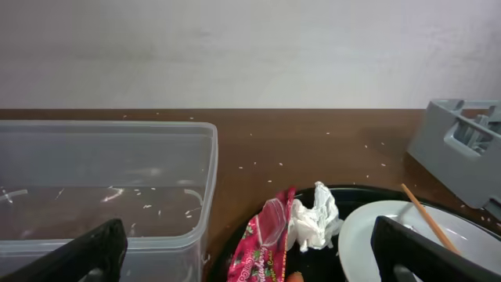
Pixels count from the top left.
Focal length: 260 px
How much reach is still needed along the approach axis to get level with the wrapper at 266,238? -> 12.9cm ahead.
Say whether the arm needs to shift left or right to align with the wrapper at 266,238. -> Going by the photo, right.
